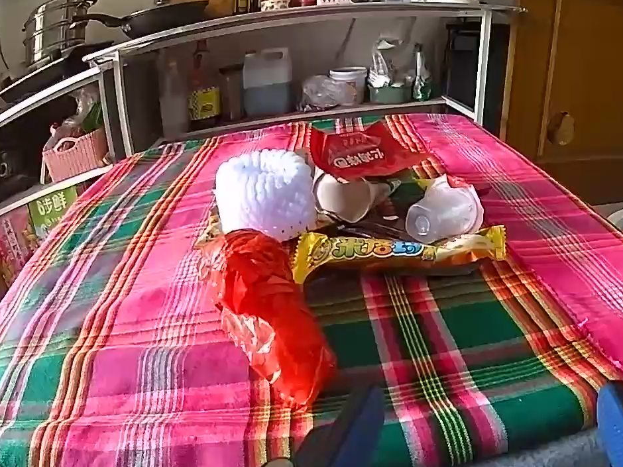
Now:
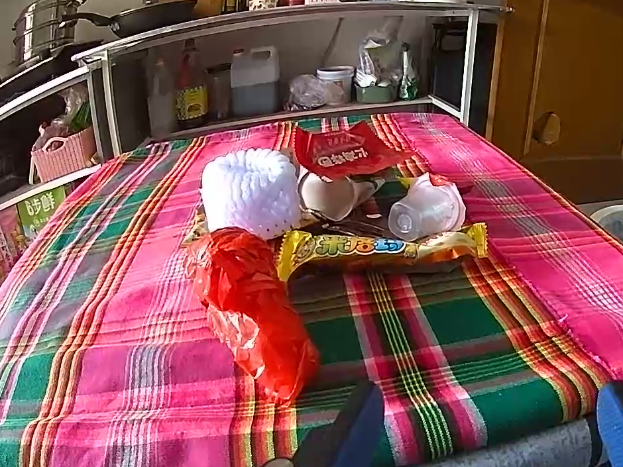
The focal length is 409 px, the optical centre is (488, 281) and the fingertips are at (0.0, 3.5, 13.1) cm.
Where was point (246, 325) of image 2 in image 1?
[262, 329]
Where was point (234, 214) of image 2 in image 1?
[249, 215]
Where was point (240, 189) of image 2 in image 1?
[254, 190]
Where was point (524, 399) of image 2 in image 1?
[545, 404]
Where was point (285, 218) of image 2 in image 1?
[300, 220]
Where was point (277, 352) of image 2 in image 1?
[293, 356]
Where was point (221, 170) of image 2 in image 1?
[235, 171]
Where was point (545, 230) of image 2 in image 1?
[563, 233]
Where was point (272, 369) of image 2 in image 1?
[288, 374]
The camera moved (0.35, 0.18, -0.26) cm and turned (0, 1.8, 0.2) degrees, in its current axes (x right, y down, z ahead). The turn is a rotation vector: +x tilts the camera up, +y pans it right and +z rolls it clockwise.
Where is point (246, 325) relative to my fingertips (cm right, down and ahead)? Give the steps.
Match in image 1: (262, 329)
Lens distortion: too large to triangulate
Depth by eye ≈ 15.6 cm
Right of the camera ≈ -10.6 cm
Down from the camera ≈ 1.9 cm
From the fingertips = (right, down, depth) - fingertips = (-10.6, 1.9, 15.6) - (0.0, 3.5, 13.1) = (-10.6, -1.6, 2.5) cm
Between the fingers? no
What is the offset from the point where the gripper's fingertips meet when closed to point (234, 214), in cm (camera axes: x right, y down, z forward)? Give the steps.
Match in image 1: (249, 215)
Lens distortion: too large to triangulate
Depth by eye ≈ 21.8 cm
Right of the camera ≈ -15.9 cm
Down from the camera ≈ -4.2 cm
From the fingertips = (right, down, depth) - fingertips = (-15.9, -4.2, 21.8) - (0.0, 3.5, 13.1) = (-15.9, -7.7, 8.7) cm
Between the fingers? no
